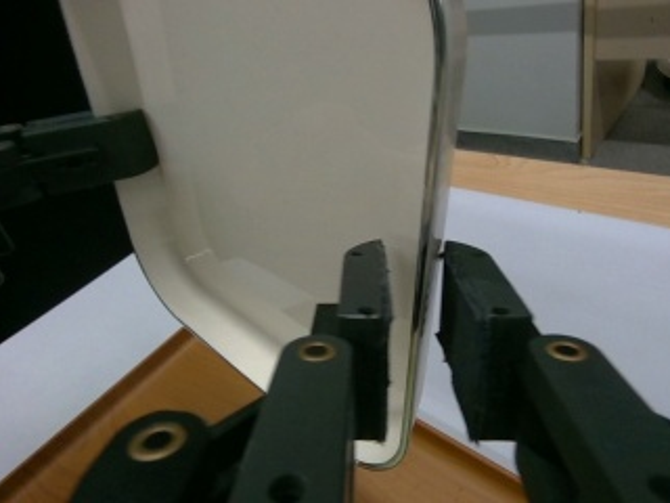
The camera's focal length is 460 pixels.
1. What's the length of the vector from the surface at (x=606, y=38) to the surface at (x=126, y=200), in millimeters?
About 1350 millimeters, straight-line.
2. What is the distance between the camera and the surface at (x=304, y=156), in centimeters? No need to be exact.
It's roughly 15 centimeters from the lens.
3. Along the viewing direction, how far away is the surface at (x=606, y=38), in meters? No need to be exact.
1.14 meters, roughly.
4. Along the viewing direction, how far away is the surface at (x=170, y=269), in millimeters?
Estimated at 235 millimeters.
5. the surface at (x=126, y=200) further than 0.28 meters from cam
No.
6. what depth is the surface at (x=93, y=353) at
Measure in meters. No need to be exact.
Roughly 0.41 meters from the viewpoint.
